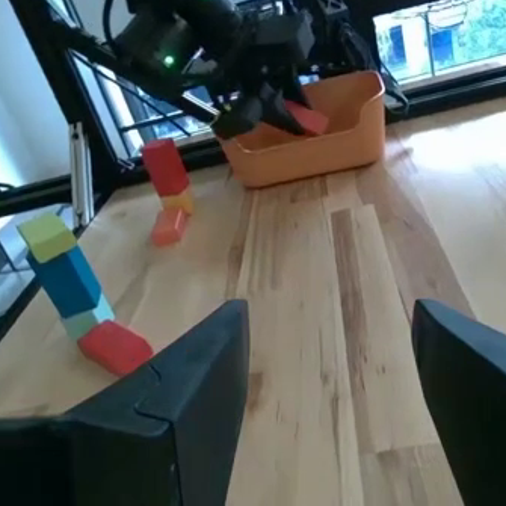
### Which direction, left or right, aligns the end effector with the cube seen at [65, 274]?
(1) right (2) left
(2)

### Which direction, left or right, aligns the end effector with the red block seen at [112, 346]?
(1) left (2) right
(1)

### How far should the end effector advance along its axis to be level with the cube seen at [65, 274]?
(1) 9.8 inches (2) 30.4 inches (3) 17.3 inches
(1)

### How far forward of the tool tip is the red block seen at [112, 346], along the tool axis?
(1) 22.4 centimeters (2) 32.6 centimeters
(1)

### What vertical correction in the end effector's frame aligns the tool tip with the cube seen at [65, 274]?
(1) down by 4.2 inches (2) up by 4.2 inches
(1)

